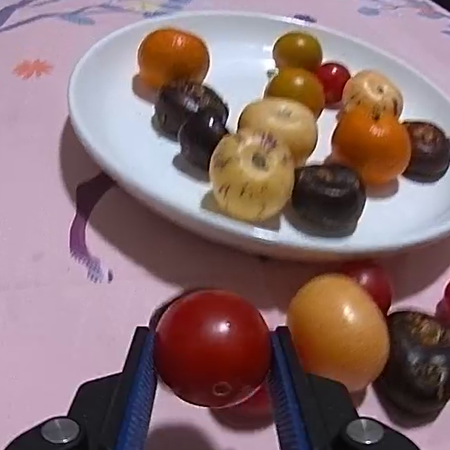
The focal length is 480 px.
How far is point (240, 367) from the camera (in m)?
0.108
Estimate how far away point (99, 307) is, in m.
0.194
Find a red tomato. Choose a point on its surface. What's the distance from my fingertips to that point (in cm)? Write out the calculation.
Where the fingertips would meet: pixel (209, 349), depth: about 13.1 cm
Red tomato: pixel (214, 347), depth: about 10.8 cm
Forward = object depth - fingertip depth = 10.8 - 13.1 = -2.3 cm
Right of the fingertips: about 0.1 cm
Down from the fingertips: about -0.7 cm
Straight-line distance = sqrt(forward^2 + right^2 + down^2) = sqrt((-2.3)^2 + 0.1^2 + (-0.7)^2) = 2.4 cm
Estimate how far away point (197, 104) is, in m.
0.260
